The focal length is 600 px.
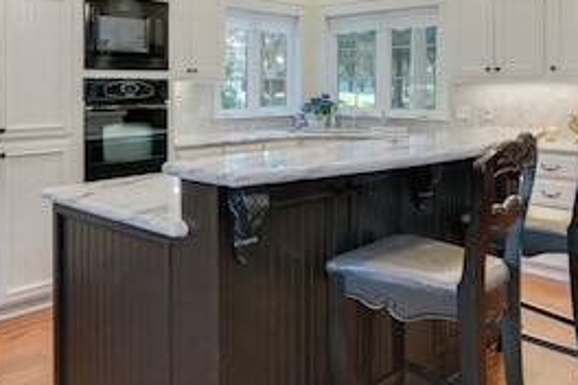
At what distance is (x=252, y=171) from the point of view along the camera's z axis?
1606 mm

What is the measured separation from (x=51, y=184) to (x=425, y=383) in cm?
212

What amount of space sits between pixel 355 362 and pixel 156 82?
2279 millimetres

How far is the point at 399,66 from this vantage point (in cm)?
571

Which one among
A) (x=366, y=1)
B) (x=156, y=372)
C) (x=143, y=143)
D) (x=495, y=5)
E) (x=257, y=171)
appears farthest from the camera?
(x=366, y=1)

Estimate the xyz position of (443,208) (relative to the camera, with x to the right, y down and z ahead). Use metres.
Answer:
(0.62, 0.05, 2.76)

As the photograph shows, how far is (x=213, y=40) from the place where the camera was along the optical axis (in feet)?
15.7

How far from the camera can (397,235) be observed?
238 centimetres

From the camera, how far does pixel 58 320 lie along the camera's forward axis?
2286mm

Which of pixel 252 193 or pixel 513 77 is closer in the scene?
pixel 252 193

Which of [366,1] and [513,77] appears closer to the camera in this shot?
[513,77]

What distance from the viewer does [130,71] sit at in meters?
3.66

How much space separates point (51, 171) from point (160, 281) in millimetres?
1817

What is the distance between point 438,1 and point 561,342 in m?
2.92

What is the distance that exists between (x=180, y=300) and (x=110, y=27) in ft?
7.47

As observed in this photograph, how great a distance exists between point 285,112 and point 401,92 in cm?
111

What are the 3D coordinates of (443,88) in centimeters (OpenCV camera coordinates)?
(128, -93, 544)

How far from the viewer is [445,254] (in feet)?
6.88

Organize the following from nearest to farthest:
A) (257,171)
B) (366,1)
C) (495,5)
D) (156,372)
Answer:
(257,171) → (156,372) → (495,5) → (366,1)

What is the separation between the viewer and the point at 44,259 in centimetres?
343

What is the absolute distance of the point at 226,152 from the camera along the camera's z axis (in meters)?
4.82

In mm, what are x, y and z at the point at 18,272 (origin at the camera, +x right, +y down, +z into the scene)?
(-1530, 451, 3313)

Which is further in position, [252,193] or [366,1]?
[366,1]
